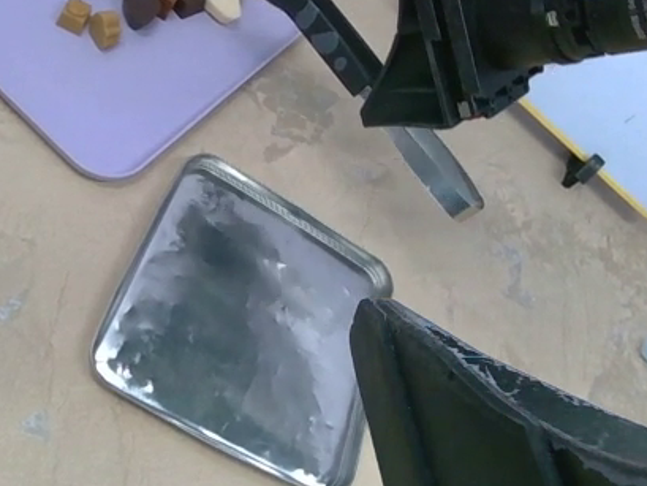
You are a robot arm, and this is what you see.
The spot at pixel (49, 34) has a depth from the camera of 469 millimetres.
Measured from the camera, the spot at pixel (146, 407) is 398 millimetres away.
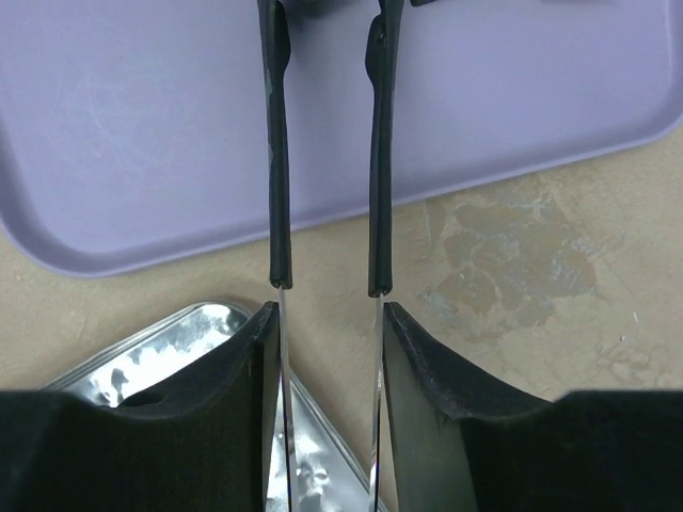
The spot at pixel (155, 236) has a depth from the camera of 196 millimetres.
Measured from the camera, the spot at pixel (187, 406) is 66 millimetres away.
